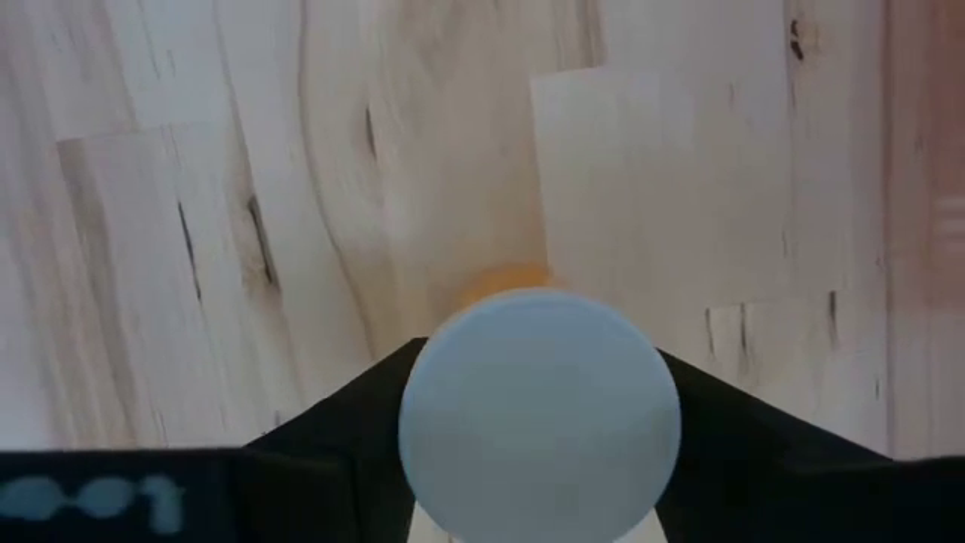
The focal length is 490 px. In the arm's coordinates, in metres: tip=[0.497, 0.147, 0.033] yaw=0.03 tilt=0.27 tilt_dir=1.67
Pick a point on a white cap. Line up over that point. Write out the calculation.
White cap: at (540, 415)
Spot straight below the gripper: (531, 362)
Error right in the picture ≈ -0.001 m
Error up in the picture ≈ 0.000 m
Picture right, in the arm's axes = (cos(yaw), sin(yaw)) = (cos(0.03), sin(0.03)) = (1.000, 0.030)
Picture up, in the arm's axes = (-sin(yaw), cos(yaw)) = (-0.030, 1.000)
Move = error right * picture right + error up * picture up = -0.001 * (1.000, 0.030) + 0.000 * (-0.030, 1.000) = (-0.001, 0.000) m
Goal = tip + move = (0.497, 0.147) + (-0.001, 0.000) = (0.496, 0.147) m
Distance to move = sqrt((-0.001)^2 + 0.000^2) = 0.001 m
Already lined up (within 0.02 m)? 0.001 < 0.02, so yes
